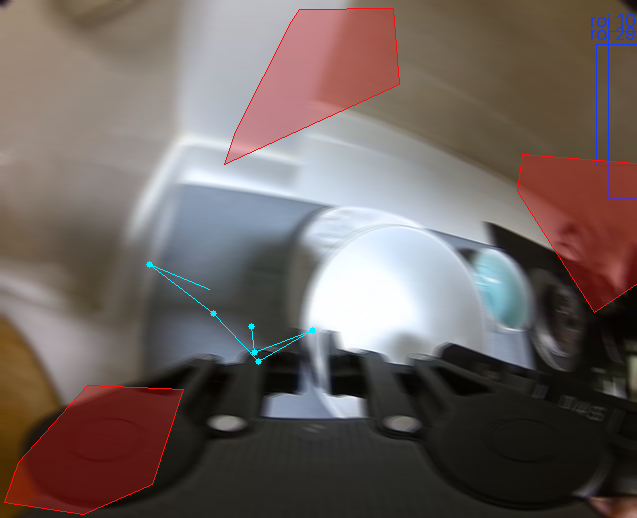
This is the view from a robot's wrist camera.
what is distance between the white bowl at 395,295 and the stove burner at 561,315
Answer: The estimated distance from the stove burner at 561,315 to the white bowl at 395,295 is 426mm.
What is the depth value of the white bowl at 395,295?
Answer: The range from the camera to the white bowl at 395,295 is 183mm.
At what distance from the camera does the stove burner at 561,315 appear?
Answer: The scene depth at the stove burner at 561,315 is 379mm.
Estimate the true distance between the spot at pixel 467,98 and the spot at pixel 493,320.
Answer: A string stretched from the spot at pixel 467,98 to the spot at pixel 493,320 would measure 329mm.
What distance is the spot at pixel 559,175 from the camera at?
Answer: The depth of the spot at pixel 559,175 is 446mm.
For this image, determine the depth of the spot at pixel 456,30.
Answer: From the viewpoint of this photo, the spot at pixel 456,30 is 271mm away.
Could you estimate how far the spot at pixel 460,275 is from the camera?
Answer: The distance between the lens and the spot at pixel 460,275 is 167mm.
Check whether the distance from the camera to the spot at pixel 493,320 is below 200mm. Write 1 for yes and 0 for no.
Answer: 0
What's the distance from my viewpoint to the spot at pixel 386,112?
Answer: Looking through the camera, the spot at pixel 386,112 is about 413mm away.
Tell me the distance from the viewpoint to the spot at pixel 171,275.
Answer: The spot at pixel 171,275 has a depth from the camera of 271mm.
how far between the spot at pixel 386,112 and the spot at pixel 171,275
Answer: In the real scene, the spot at pixel 386,112 and the spot at pixel 171,275 are separated by 383mm, point to point.
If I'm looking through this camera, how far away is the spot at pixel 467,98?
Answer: From the lens, the spot at pixel 467,98 is about 364mm away.
